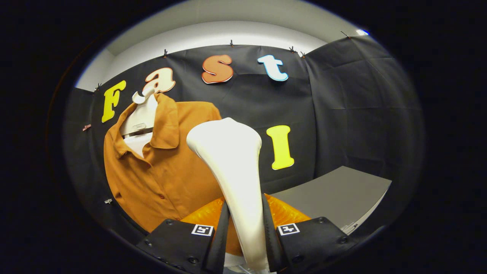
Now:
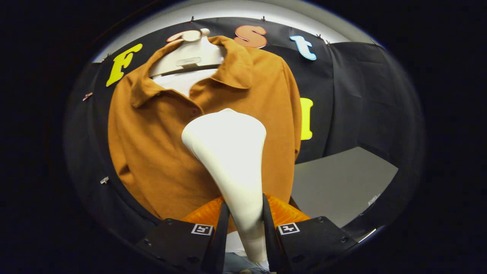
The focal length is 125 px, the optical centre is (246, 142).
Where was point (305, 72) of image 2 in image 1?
[278, 96]
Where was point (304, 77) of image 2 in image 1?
[278, 101]
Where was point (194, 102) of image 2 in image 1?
[146, 160]
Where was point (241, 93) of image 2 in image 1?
[173, 150]
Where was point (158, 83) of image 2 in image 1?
[127, 142]
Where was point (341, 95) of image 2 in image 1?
[322, 112]
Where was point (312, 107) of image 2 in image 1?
[289, 133]
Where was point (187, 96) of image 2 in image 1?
[141, 155]
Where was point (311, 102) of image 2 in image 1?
[288, 128]
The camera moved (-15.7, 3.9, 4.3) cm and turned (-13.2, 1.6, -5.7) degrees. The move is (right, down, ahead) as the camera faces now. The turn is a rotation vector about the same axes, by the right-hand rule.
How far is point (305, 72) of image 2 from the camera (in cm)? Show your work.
In image 1: (278, 96)
Lens distortion: too large to triangulate
Depth ≈ 63.4 cm
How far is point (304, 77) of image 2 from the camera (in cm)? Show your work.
In image 1: (278, 101)
Lens distortion: too large to triangulate
Depth ≈ 64.8 cm
